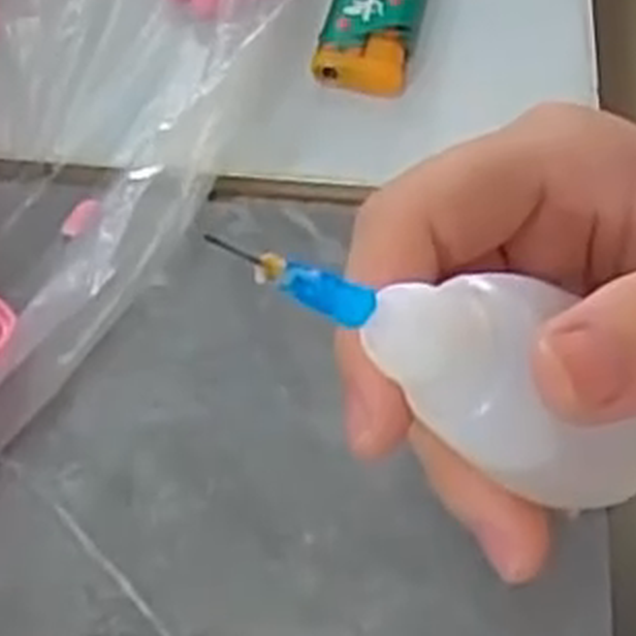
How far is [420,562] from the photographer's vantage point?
0.264 metres

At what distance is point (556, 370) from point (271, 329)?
10.9 cm

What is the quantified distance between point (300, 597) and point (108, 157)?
11.6 cm

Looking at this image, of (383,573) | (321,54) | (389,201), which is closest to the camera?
(389,201)

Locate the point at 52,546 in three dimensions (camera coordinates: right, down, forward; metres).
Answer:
(-0.053, 0.045, 0.267)

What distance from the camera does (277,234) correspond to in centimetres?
30.1

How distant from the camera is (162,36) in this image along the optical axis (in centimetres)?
32.6

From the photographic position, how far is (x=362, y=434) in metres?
0.207

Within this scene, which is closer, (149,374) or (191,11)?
(149,374)

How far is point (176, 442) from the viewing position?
277 mm

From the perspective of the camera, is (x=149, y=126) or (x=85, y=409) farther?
(x=149, y=126)

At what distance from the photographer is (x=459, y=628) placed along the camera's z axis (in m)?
0.258

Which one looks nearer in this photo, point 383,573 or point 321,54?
point 383,573

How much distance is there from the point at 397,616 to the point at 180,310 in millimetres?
83

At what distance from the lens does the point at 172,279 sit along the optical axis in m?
0.295

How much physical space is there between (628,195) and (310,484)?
94 millimetres

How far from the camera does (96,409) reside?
27.8 centimetres

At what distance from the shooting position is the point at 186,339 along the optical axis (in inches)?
11.37

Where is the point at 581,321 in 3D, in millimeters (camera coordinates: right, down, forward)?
(41, 0, 198)

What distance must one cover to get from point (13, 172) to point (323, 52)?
0.082m

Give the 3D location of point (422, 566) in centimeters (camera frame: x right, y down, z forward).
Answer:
(2.1, 5.0, 26.3)

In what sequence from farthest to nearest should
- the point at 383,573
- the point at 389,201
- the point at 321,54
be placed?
the point at 321,54, the point at 383,573, the point at 389,201

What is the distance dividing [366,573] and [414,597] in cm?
1.1
